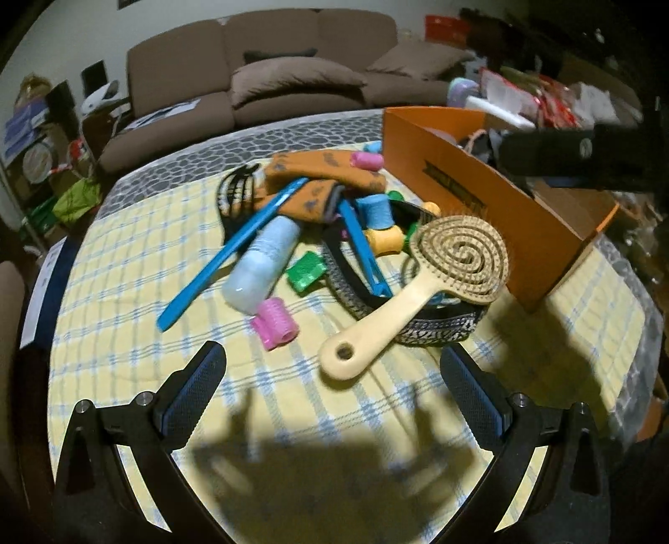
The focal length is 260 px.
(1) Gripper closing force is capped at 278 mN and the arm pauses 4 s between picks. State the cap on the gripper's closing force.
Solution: 278 mN
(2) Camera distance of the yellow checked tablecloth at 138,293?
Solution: 208 millimeters
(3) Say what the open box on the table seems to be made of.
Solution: Cardboard
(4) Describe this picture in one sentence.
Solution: A two-fingered gripper faces a cloth-covered table holding a pile of hair care items and a cardboard box, with a sofa in the background.
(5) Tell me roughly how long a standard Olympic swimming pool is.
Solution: A standard Olympic swimming pool is 50 metres long.
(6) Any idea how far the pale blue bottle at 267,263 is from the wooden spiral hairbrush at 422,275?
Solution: 116 millimeters
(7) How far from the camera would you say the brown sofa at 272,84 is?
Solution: 748 millimeters
